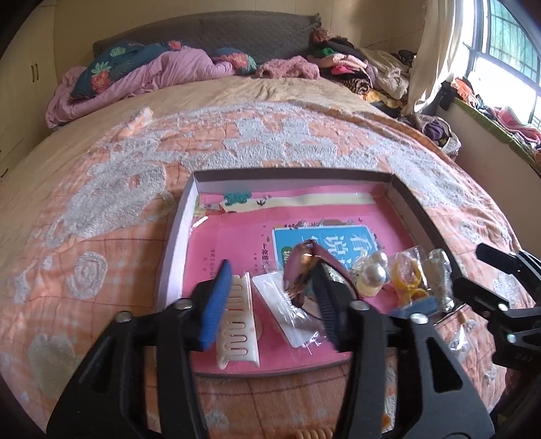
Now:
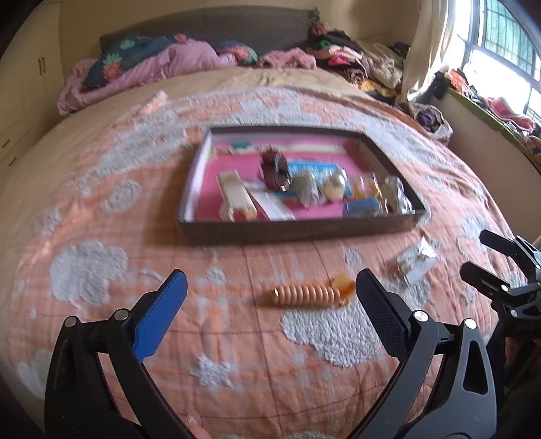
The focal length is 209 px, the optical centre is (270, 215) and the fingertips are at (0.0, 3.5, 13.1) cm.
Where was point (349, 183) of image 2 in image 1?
[387, 266]
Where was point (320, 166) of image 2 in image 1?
[346, 233]
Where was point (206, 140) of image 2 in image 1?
[189, 192]
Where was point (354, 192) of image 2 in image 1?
[392, 280]
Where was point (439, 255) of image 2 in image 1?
[472, 340]
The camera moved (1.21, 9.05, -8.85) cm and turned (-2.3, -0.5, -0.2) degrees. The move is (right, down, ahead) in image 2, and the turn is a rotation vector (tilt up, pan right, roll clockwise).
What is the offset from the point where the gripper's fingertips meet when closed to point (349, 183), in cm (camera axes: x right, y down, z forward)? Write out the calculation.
In image 1: (387, 266)
Lens distortion: too large to triangulate
Estimated depth ≈ 28.8 cm
Right of the camera ≈ 11.6 cm
Down from the camera ≈ -4.6 cm
From the fingertips = (right, down, depth) − fingertips = (11.6, -4.6, 28.8) − (0.0, 3.5, 13.1) = (11.6, -8.1, 15.7) cm
Between the fingers? no
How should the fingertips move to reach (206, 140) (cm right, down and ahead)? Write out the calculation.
In image 1: (189, 192)
Lens distortion: too large to triangulate
Estimated depth ≈ 31.9 cm
Right of the camera ≈ -10.6 cm
Down from the camera ≈ -12.3 cm
From the fingertips = (right, down, depth) − fingertips = (-10.6, -12.3, 31.9) − (0.0, 3.5, 13.1) = (-10.6, -15.8, 18.8) cm
Between the fingers? no
